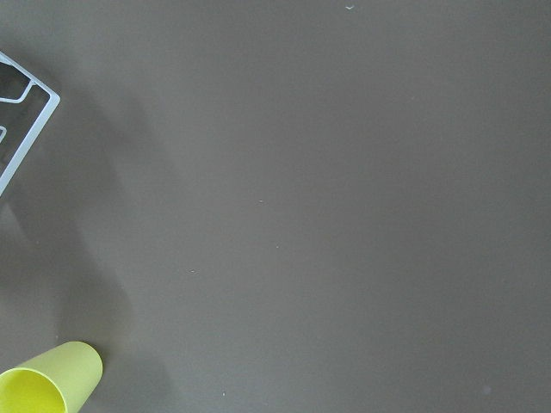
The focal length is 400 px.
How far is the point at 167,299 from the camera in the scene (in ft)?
1.331

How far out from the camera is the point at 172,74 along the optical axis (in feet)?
1.263

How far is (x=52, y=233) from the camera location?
1.342 ft

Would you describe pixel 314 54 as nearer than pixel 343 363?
Yes

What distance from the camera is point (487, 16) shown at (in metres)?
0.358

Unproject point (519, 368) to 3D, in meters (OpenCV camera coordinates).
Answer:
(0.235, 0.155, 0.385)

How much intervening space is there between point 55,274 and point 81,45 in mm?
232

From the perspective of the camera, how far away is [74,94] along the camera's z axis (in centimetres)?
39.4

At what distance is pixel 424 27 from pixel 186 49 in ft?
0.727

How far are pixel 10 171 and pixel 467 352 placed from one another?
0.488 m

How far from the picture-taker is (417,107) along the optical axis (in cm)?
37.0

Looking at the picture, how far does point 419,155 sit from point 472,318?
0.165 m

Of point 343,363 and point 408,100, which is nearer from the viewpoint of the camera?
point 408,100

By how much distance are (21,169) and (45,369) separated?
0.650 ft

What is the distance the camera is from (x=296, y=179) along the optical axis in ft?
1.262

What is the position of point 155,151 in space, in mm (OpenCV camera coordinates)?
(-118, -56, 393)

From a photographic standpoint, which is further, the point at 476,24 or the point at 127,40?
the point at 127,40

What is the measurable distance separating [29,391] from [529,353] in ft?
1.576

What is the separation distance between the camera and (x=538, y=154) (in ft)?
1.199

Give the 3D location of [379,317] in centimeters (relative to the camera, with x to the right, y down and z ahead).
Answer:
(10.1, 10.6, 39.0)

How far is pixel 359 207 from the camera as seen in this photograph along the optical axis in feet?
1.255
